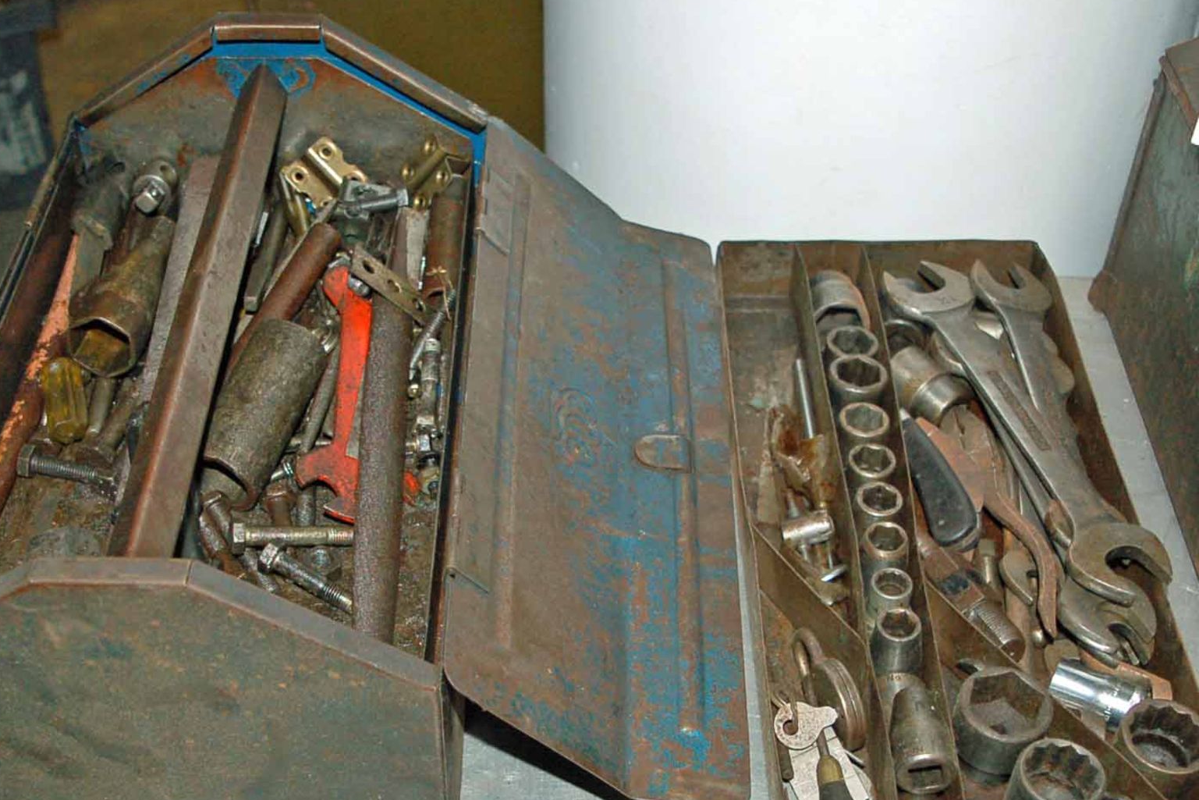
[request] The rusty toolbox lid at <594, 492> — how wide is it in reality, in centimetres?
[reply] I'd estimate 14.9cm.
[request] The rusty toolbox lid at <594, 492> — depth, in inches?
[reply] That's 44.9in.
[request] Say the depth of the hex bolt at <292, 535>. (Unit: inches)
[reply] Somewhere near 44.2in.
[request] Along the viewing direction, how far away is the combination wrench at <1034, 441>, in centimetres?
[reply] Somewhere near 121.2cm.
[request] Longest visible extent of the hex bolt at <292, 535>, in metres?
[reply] 0.066m end to end.
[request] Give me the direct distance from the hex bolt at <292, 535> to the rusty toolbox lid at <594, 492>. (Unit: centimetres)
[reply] roughly 16.5cm
